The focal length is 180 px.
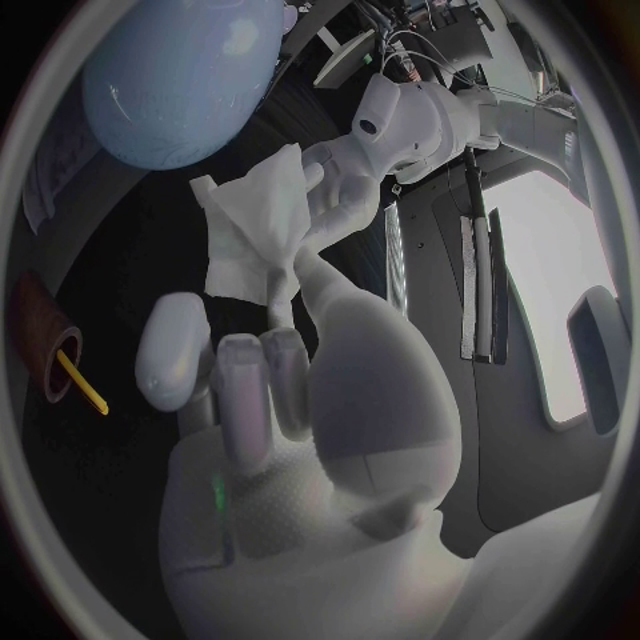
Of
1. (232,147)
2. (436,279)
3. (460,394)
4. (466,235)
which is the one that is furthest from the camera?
(436,279)

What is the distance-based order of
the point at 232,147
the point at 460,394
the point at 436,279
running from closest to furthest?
the point at 232,147, the point at 460,394, the point at 436,279

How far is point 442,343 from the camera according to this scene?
1191mm

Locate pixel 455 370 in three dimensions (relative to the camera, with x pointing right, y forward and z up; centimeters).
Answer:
(100.3, 103.7, -28.9)

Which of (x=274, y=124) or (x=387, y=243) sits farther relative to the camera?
(x=387, y=243)

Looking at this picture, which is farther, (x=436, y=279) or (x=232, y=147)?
(x=436, y=279)

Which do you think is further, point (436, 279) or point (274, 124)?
point (436, 279)

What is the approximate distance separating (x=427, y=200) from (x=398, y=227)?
569 millimetres

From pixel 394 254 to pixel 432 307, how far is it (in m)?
0.710

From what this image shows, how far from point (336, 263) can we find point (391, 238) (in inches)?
50.40

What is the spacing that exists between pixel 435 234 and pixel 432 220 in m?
0.217

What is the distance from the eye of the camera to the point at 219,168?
0.600 metres

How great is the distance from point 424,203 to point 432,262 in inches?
36.60

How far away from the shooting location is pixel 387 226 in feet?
6.883

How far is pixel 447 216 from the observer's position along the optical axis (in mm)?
1609

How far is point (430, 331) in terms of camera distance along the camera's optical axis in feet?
4.279

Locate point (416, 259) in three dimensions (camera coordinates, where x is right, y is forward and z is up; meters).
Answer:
(1.087, 1.704, 0.518)

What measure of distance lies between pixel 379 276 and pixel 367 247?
263 mm

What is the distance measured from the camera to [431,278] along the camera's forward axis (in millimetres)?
1489

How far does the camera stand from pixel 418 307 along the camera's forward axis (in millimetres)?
1474

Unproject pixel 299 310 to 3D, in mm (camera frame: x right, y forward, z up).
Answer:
(-73, 828, 36)

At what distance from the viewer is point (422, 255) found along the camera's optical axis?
1671 millimetres

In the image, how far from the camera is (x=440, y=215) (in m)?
1.689
